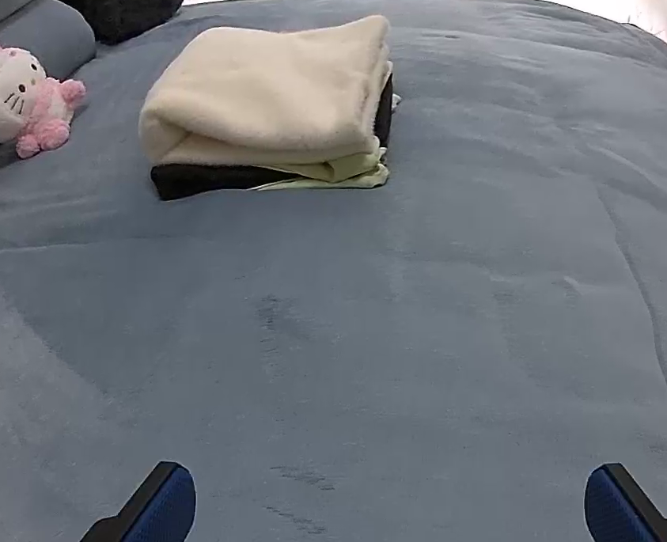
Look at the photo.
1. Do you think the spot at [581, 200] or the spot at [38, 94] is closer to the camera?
the spot at [581, 200]
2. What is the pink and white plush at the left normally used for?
cuddling, play or decoration
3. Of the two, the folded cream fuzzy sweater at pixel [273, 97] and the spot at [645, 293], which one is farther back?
the folded cream fuzzy sweater at pixel [273, 97]
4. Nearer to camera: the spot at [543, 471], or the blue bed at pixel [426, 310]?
the spot at [543, 471]
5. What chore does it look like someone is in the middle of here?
folding and stacking laundry
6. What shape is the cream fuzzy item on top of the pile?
It is roughly rectangular with soft, rounded edges.
